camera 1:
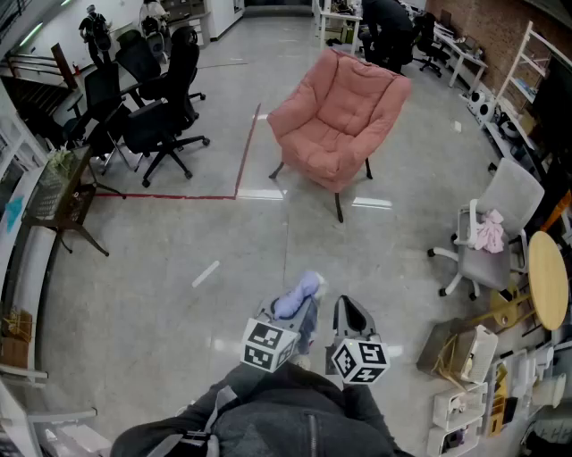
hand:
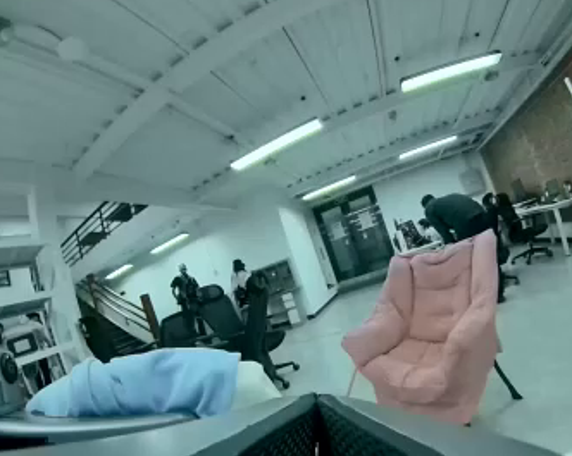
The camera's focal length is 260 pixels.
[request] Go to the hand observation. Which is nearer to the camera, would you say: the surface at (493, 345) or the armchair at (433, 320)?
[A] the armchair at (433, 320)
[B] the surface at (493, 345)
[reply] [B]
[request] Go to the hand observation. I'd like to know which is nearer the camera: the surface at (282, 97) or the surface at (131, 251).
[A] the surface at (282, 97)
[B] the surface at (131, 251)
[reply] [A]
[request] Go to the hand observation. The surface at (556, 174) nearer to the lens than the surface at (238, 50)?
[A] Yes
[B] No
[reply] [B]
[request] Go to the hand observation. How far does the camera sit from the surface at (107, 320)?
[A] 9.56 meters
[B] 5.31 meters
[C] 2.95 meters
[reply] [B]
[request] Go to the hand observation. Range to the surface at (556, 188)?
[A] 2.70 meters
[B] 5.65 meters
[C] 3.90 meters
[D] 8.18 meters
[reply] [A]
